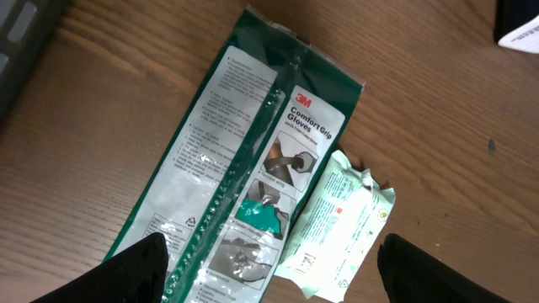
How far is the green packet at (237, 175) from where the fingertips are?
It's 14.7 centimeters.
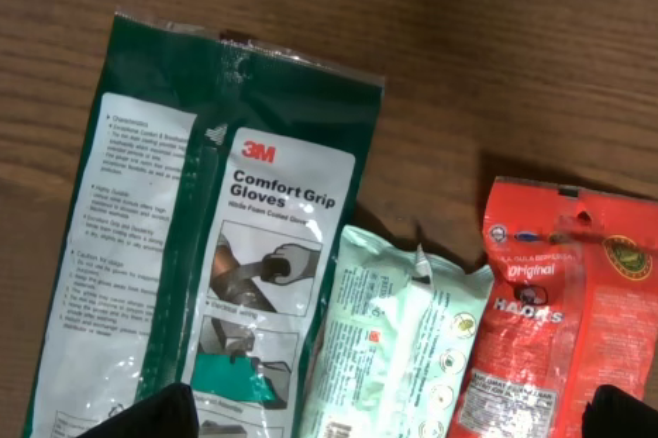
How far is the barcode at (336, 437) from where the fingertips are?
It's 14.7 centimeters.
